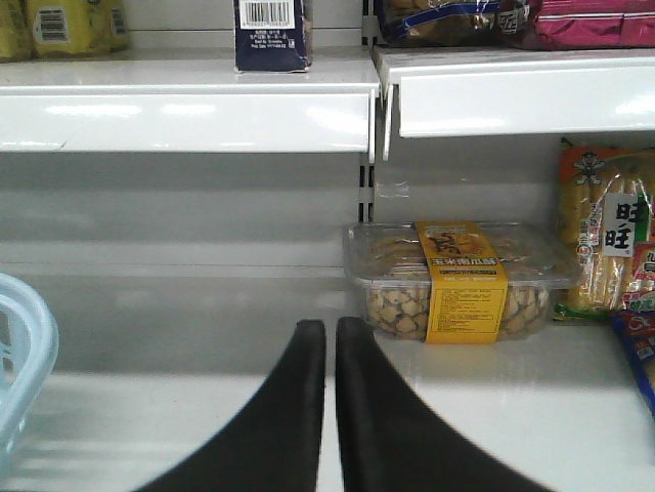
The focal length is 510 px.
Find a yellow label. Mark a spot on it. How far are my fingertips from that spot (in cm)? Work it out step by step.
Where the fingertips would meet: at (329, 354), depth ≈ 12.0 cm
Yellow label: at (466, 282), depth ≈ 49.3 cm
Forward = object depth − fingertip depth = 49.3 − 12.0 = 37.3 cm
Right of the fingertips ≈ 13.3 cm
Down from the fingertips ≈ 2.3 cm
Distance = √(forward² + right² + down²) = √(37.3² + 13.3² + 2.3²) = 39.7 cm
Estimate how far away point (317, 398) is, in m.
0.084
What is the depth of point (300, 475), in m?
0.061
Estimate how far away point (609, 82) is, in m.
0.232
